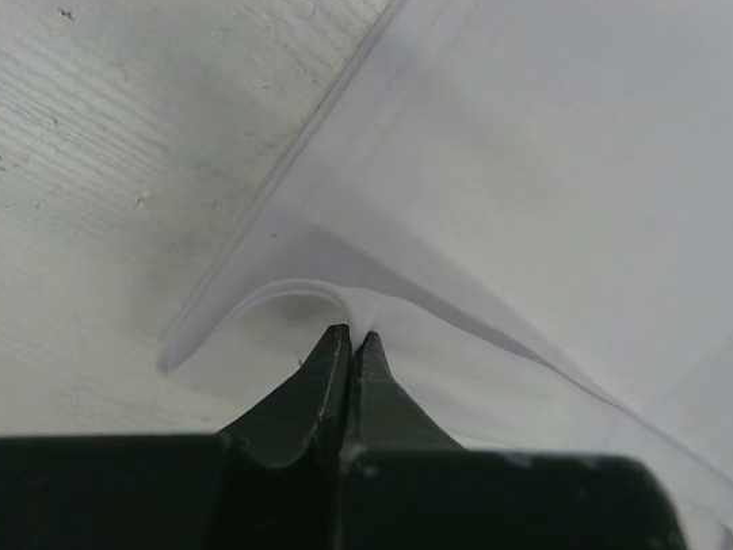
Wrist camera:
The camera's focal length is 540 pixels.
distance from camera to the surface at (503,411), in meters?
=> Roughly 0.260 meters.
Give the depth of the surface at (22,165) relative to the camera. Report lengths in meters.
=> Roughly 0.156 meters.
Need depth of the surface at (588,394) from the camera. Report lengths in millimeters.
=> Roughly 267 millimeters.
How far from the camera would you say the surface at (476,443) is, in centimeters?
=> Roughly 26.6 centimeters.
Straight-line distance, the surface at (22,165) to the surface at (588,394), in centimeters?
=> Roughly 25.8 centimeters.
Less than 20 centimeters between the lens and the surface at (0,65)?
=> Yes.
